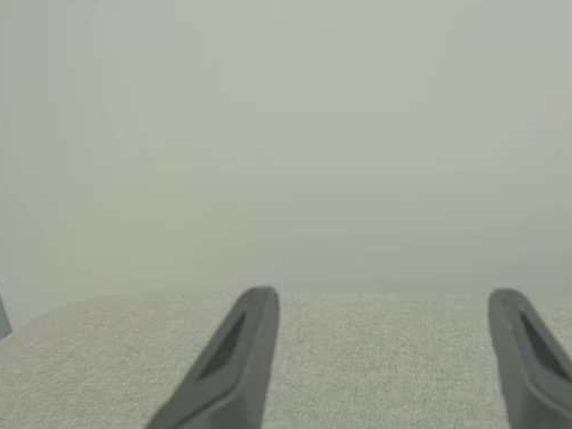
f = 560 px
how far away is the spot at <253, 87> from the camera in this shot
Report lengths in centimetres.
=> 72.6 centimetres
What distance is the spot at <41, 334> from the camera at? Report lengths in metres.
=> 0.480 metres
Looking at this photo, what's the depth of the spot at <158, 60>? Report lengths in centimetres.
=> 75.0 centimetres
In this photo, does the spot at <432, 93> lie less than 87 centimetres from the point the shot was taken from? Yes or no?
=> Yes
